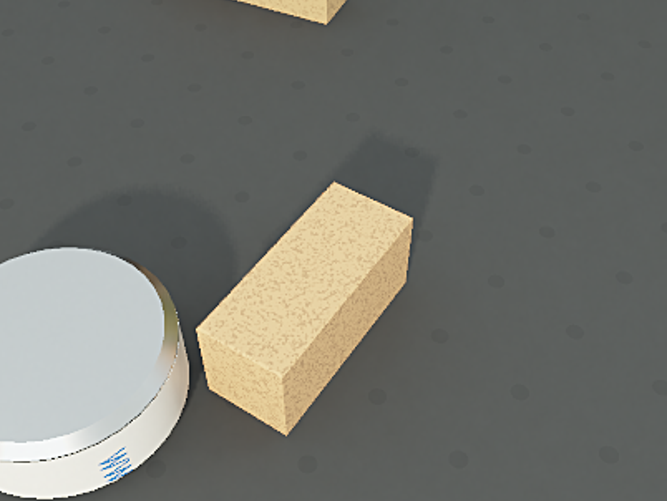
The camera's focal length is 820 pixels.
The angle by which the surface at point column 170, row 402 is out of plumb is 0 deg.
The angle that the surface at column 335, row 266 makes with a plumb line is 90 deg.
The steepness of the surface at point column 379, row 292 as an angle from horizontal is 90 deg.
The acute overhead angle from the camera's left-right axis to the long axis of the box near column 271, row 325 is 57 deg.
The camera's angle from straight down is 41 deg.
